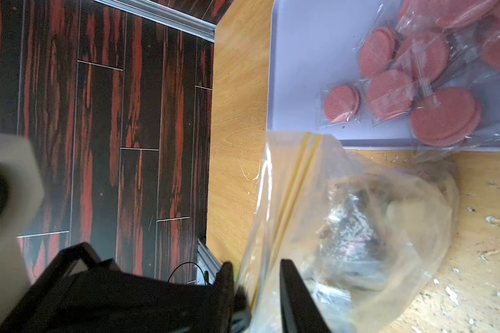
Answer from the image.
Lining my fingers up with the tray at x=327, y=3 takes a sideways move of 0.104 m to the right.
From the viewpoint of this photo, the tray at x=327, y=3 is 0.293 m away.
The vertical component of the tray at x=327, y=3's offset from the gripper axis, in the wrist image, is 0.135 m up.
